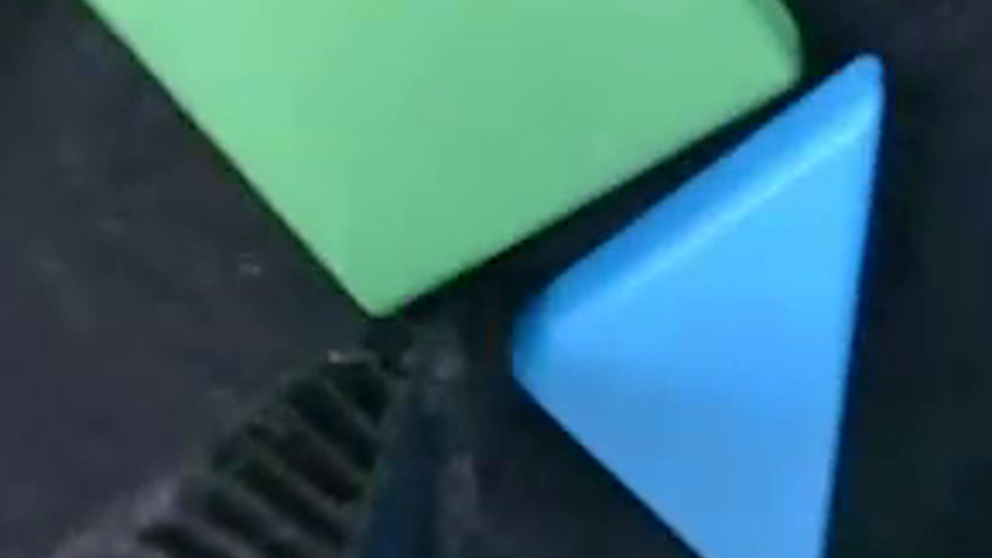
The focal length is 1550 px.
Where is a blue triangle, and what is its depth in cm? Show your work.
Pixel: (723, 340)
Opposite edges: (531, 306), (853, 351)
Size in pixels = sqrt((853 - 531)^2 + (351 - 306)^2) = 325 px
Physical size ≈ 2.6 cm
Distance = focal length * physical size / size in pixels = 1550 * 2.6 / 325 = 12.4 cm
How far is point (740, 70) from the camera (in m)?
0.111
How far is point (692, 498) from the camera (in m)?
0.129
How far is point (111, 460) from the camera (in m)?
0.139
